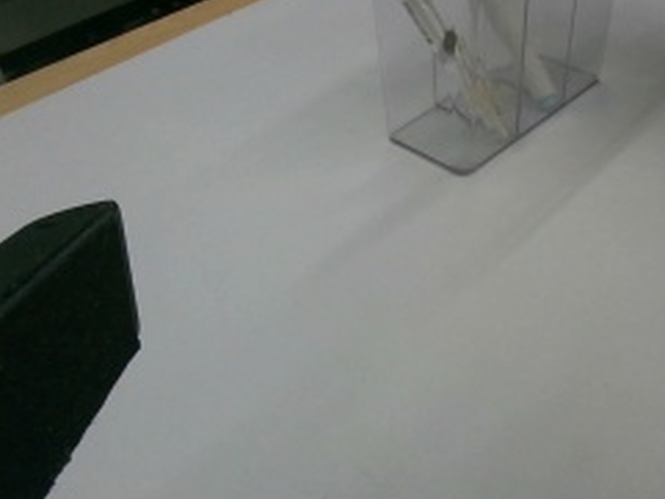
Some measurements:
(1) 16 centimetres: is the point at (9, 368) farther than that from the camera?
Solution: No.
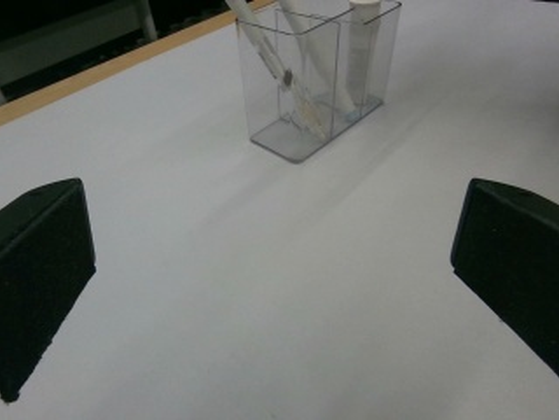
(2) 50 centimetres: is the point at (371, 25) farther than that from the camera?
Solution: No.
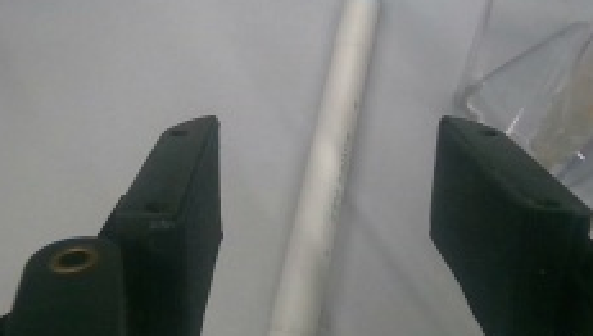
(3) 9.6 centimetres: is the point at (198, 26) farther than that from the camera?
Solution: Yes.
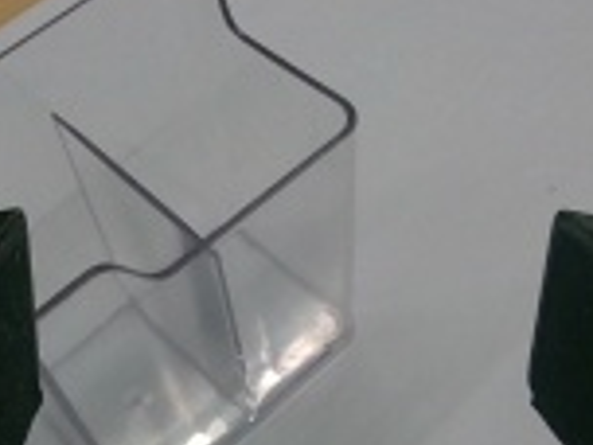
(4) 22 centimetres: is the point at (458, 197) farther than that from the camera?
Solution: Yes.
